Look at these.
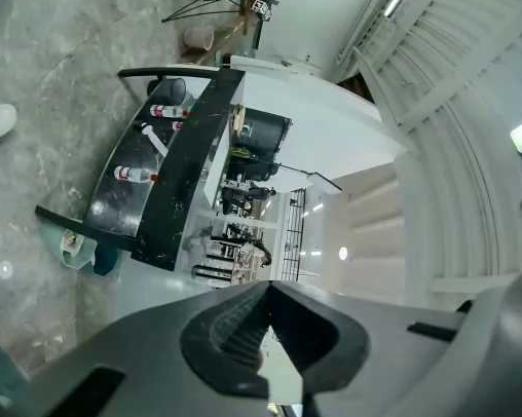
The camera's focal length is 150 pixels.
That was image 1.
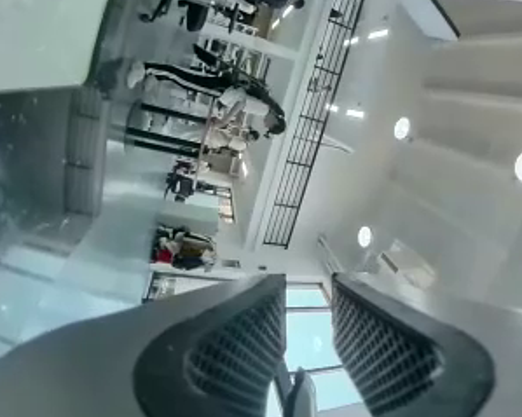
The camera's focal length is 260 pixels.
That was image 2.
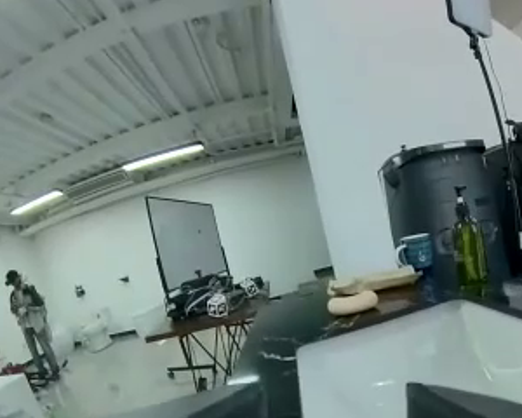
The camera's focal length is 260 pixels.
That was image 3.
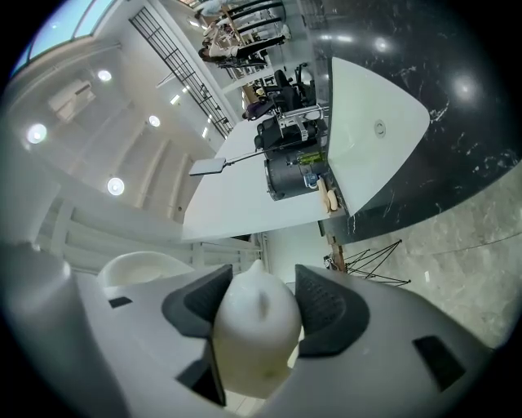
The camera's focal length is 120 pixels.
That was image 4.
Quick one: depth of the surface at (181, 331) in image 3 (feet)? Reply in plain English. Looks like 4.1 feet.
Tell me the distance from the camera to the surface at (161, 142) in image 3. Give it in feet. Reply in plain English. Somewhere near 12.9 feet.
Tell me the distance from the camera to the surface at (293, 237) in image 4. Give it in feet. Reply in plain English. That's 15.5 feet.
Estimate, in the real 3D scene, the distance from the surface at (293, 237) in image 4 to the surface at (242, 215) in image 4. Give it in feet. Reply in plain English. Estimated: 12.3 feet.
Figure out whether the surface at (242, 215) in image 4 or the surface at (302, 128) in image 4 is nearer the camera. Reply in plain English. The surface at (302, 128) in image 4 is the nearer one.
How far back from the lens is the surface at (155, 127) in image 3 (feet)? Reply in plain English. The camera is 12.8 feet from the surface at (155, 127) in image 3.
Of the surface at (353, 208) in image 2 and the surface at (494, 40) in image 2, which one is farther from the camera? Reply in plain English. The surface at (353, 208) in image 2.
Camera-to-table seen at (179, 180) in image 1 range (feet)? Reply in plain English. Around 1.6 feet.
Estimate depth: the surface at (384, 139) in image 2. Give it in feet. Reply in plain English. Somewhere near 19.7 feet.
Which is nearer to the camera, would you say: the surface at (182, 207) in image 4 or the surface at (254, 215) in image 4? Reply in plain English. That's the surface at (254, 215) in image 4.
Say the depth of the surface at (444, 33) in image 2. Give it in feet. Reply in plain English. Estimated at 3.2 feet.
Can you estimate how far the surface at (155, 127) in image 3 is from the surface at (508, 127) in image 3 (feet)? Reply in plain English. Best guess: 13.5 feet.
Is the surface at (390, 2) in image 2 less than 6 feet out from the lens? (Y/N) N
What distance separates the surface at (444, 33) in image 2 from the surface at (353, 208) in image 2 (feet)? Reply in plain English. Best guess: 20.7 feet.
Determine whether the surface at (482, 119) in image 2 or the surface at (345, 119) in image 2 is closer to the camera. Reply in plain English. It's the surface at (482, 119) in image 2.
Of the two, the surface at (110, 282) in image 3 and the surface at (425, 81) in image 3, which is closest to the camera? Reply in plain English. The surface at (425, 81) in image 3 is closer.
